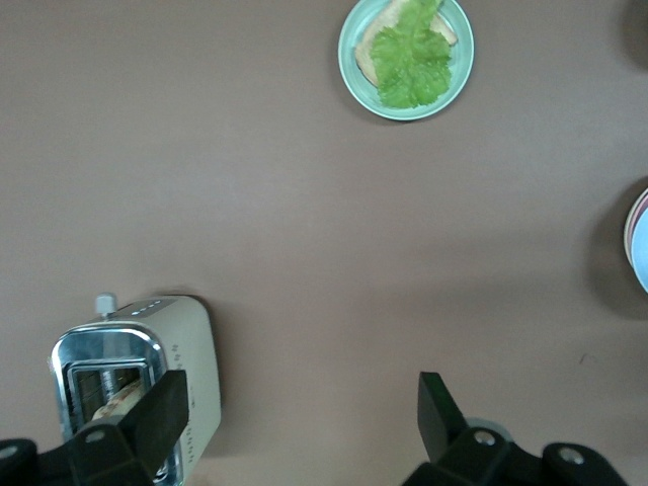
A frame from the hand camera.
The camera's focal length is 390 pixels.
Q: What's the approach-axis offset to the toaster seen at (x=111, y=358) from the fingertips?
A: I'd say 0.309 m.
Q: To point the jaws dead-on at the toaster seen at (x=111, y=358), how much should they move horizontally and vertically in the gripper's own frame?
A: Go 0.256 m to the left and 0.103 m down.
